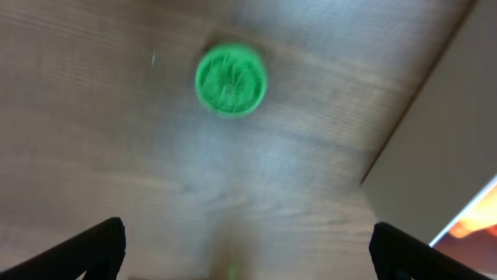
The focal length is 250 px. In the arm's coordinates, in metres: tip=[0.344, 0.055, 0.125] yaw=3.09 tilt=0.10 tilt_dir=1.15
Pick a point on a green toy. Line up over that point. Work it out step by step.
Green toy: pixel (231, 77)
Going straight down, the gripper lands at: (253, 110)
Offset right in the image ≈ -0.016 m
Offset up in the image ≈ 0.024 m
Image right, in the arm's axes = (cos(yaw), sin(yaw)) = (cos(3.09), sin(3.09)) = (-0.999, 0.052)
Image up, in the arm's axes = (-sin(yaw), cos(yaw)) = (-0.052, -0.999)
Move = offset right × image right + offset up × image up = -0.016 × (-0.999, 0.052) + 0.024 × (-0.052, -0.999) = (0.015, -0.025) m
New position = tip + move = (0.344, 0.055) + (0.015, -0.025) = (0.359, 0.030) m
Length of the move = √(0.015² + (-0.025)²) = 0.029 m
Already lined up (within 0.02 m)? 0.029 ≥ 0.02, so no
